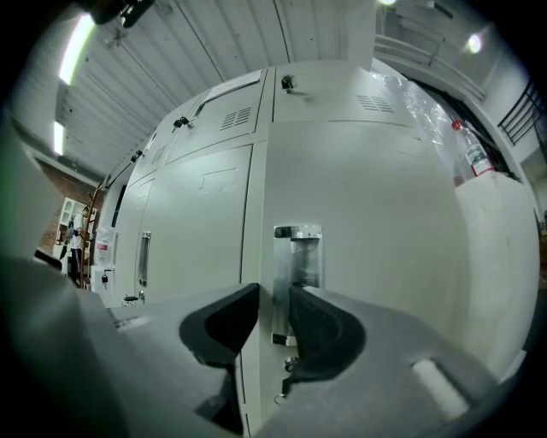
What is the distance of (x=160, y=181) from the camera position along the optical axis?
24.7 cm

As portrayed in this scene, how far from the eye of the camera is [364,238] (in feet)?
0.405

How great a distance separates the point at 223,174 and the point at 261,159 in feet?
0.211

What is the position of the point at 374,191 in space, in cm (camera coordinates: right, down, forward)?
(12.1, -3.4, 13.1)

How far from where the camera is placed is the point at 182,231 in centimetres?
18.2

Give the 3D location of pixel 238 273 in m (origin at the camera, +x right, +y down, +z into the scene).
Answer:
(-0.042, 0.064, 0.143)

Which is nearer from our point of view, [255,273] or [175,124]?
[255,273]

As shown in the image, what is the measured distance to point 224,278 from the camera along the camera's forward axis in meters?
0.145

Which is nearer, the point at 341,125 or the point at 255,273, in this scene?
the point at 255,273

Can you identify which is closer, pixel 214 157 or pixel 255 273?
pixel 255 273

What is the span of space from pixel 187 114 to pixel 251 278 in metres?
0.569

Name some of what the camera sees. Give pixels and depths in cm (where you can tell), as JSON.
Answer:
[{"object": "handle", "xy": [298, 257]}, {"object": "locker door", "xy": [376, 257], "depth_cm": 11.7}]

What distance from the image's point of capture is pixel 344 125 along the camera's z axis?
16.2 cm

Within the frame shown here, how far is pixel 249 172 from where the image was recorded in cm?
17.8

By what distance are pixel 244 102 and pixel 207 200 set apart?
0.895 feet

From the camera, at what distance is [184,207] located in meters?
0.195

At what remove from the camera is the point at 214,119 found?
0.260 metres

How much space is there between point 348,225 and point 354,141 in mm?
125
